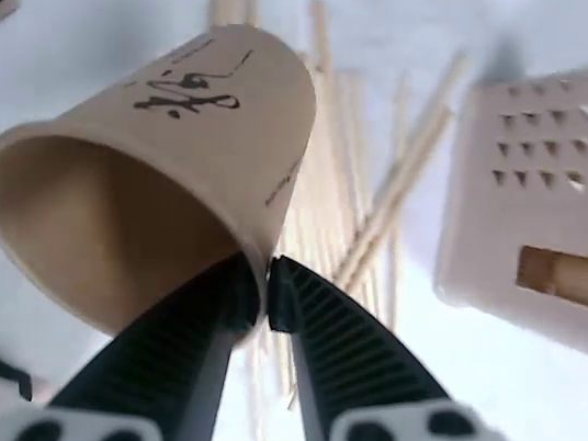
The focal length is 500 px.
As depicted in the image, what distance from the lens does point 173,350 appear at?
99mm

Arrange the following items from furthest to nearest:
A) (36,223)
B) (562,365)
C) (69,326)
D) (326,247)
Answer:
(562,365), (326,247), (69,326), (36,223)

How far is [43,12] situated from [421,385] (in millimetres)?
219

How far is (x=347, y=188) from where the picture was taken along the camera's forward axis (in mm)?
293

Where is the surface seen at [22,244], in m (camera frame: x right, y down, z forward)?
(-0.080, 0.007, 0.144)

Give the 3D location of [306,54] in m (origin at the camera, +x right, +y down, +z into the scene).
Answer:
(0.007, -0.093, 0.276)

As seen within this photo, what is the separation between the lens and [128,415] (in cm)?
8.3

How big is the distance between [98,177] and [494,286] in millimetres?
207

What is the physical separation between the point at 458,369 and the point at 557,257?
0.126 metres

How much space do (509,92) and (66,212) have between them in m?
0.242

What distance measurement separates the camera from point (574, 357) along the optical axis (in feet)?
1.298

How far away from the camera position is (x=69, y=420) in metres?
0.077

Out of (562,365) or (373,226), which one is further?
(562,365)

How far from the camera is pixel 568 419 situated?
39.8cm

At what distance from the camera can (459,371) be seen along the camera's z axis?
341 millimetres

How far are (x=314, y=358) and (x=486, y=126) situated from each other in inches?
9.28

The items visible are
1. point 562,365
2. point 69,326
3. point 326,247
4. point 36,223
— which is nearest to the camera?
point 36,223

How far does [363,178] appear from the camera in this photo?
0.978 ft

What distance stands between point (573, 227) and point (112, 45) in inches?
9.06

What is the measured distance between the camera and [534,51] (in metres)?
0.359

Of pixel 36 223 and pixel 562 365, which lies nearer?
pixel 36 223

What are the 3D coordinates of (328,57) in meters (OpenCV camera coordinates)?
(0.020, -0.093, 0.282)

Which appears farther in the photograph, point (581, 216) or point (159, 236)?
point (581, 216)
